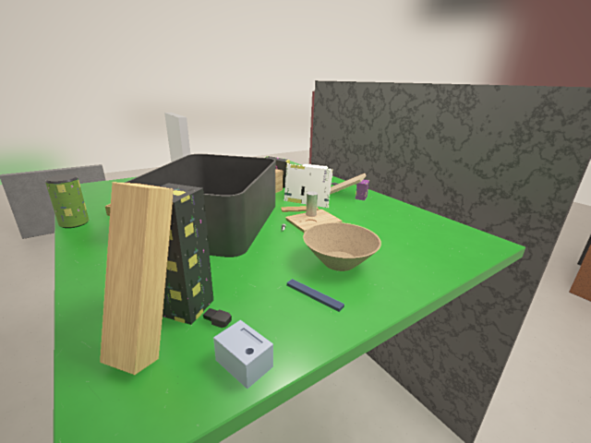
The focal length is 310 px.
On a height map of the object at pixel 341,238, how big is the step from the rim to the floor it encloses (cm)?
5
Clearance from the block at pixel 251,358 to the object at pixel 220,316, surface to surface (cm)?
4
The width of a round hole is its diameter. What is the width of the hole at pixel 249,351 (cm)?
1
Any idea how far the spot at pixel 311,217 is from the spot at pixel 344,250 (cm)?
20
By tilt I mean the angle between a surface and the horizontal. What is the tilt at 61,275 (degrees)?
0
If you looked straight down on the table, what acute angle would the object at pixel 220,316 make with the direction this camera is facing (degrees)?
68
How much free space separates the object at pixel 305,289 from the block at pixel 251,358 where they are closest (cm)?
15
